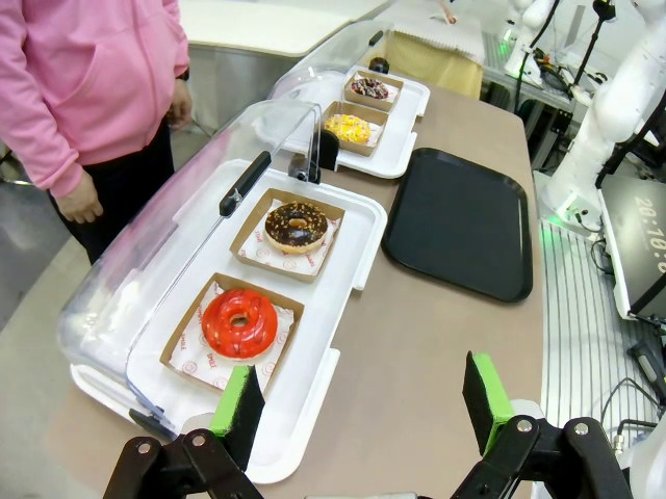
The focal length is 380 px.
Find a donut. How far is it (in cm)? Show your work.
Pixel: (239, 321)
Edge pixels: (202, 324), (276, 324)
Size in the image = 276 - 202 = 74 px
Real size ~ 8.9 cm
Distance = focal length * real size / size in the image = 380 * 8.9 / 74 = 45.7 cm
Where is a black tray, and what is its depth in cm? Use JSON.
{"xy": [459, 222], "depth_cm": 65.3}
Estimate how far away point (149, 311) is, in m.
0.274
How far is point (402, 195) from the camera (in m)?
0.670
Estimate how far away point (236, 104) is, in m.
2.170
